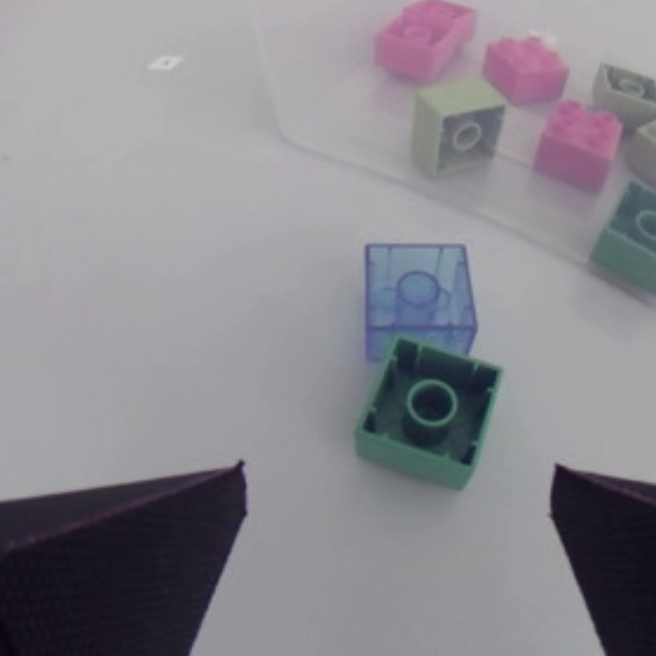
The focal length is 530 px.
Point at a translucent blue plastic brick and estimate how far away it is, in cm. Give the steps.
Location: (425, 301)
Endpoints: (364, 304), (474, 304)
Apparent span = 474 - 364 = 110 px
Actual span: about 3.2 cm
Distance = focal length * actual span / apparent span = 530 * 3.2 / 110 = 15.4 cm
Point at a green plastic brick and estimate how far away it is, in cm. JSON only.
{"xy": [432, 418], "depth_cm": 14.6}
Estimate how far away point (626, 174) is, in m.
0.15
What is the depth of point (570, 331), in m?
0.18
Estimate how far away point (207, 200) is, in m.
0.20
